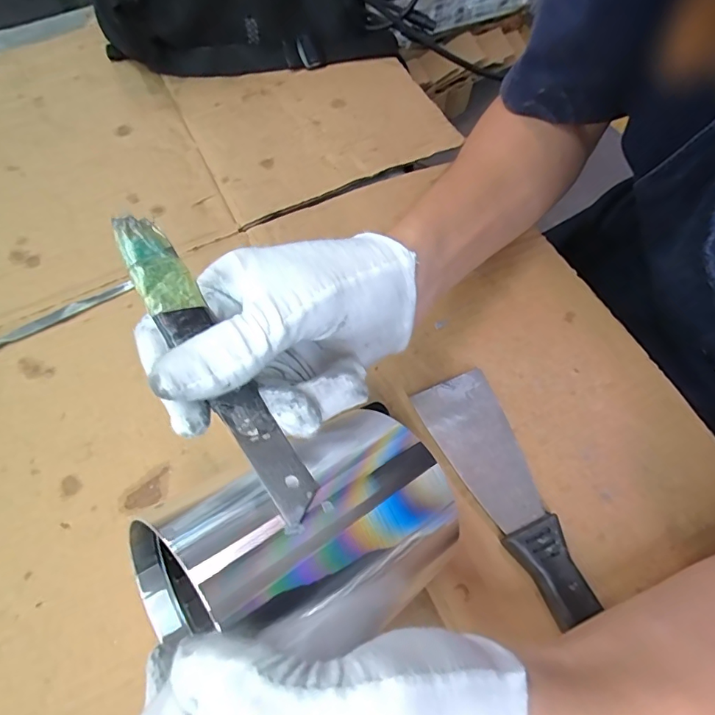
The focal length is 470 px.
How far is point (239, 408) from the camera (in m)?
0.174
